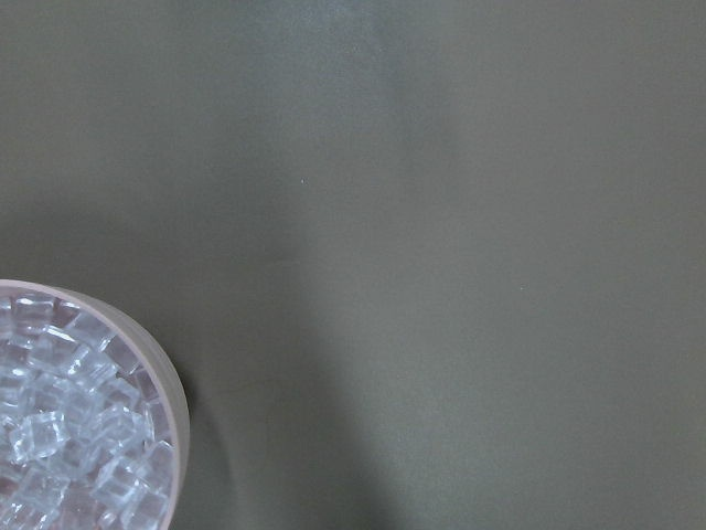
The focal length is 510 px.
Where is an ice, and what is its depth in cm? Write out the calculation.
Position in the image: (40, 435)
Edge pixels: (33, 415), (43, 456)
Apparent size = sqrt((43 - 33)^2 + (456 - 415)^2) = 42 px
Actual size ≈ 2.7 cm
Depth = focal length * actual size / apparent size = 510 * 2.7 / 42 = 32.8 cm
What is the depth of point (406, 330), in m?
0.370
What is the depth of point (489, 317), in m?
0.367
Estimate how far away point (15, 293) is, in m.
0.305
